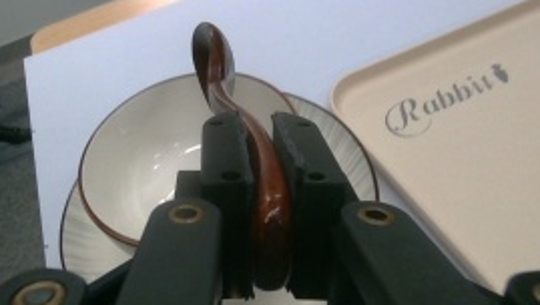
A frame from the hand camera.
**Question:** Does the brown spoon at (272, 213) fall at a range of less than 20 centimeters from the camera? True or false?
**Answer:** true

**Question:** What's the depth of the surface at (386, 81) in this frame?
**Answer:** Its depth is about 33.7 centimeters.

**Question:** Could you estimate how far the surface at (235, 35) is from the camera?
**Answer:** I'd say 40.9 centimeters.

**Question:** Compare the depth of the surface at (402, 245) and the surface at (304, 89); which is closer to the camera?
**Answer:** The surface at (402, 245) is the nearer one.

**Question:** I want to know how far the surface at (7, 65) is from the camera.
**Answer:** 161.1 centimeters, roughly.

**Question:** Tell me whether the surface at (302, 207) is closer to the camera than the surface at (396, 1). True or false?
**Answer:** true

